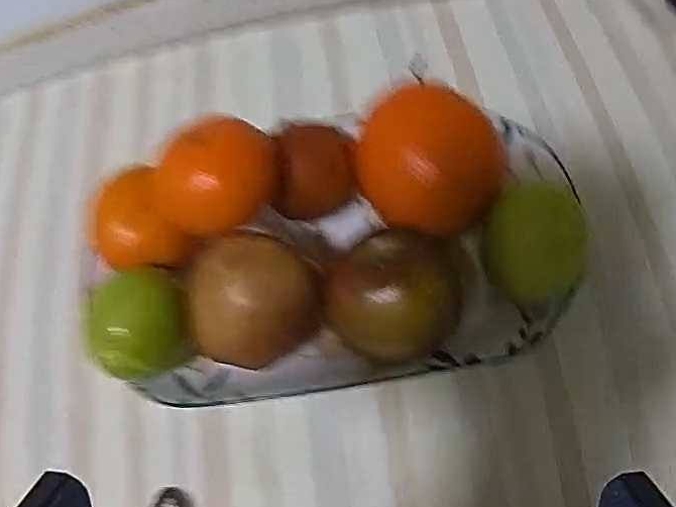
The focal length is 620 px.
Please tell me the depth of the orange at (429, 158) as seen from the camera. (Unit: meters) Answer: 0.280
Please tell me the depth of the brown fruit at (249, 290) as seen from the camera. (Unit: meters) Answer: 0.268
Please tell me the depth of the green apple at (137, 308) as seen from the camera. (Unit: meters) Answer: 0.276
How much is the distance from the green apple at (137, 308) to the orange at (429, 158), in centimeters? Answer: 15.2
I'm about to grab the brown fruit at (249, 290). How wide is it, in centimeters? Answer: 6.0
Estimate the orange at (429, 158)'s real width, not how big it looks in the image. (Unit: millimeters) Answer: 72
